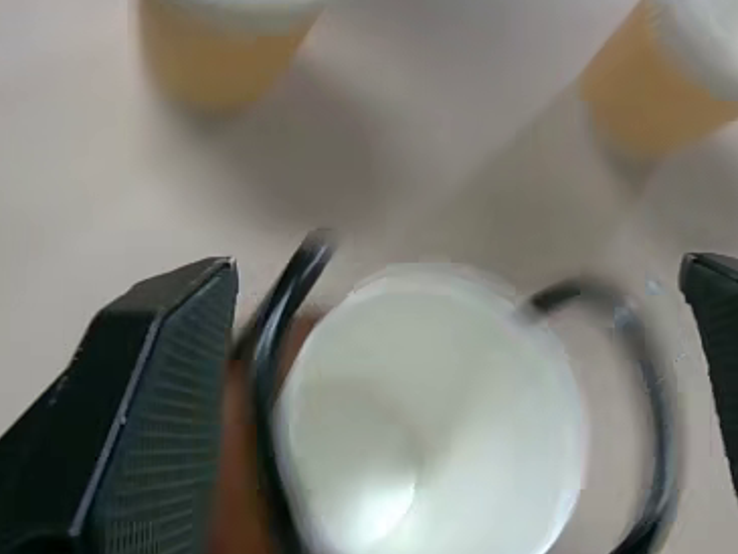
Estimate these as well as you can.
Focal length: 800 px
more remote of the spot at (433, 158) and the spot at (96, 172): spot at (433, 158)
more remote of the spot at (631, 136) and the spot at (172, 55): spot at (631, 136)
the spot at (391, 243) distance from lens (centimeters): 30.4
the spot at (55, 110) z distance from camera (centimeters): 27.5
distance the spot at (433, 158) to the spot at (96, 172) (centimeters): 13.0
the spot at (94, 172) camera depth (centimeters): 27.4
the spot at (172, 55) to the spot at (55, 110) straight line (centimeters): 4.9
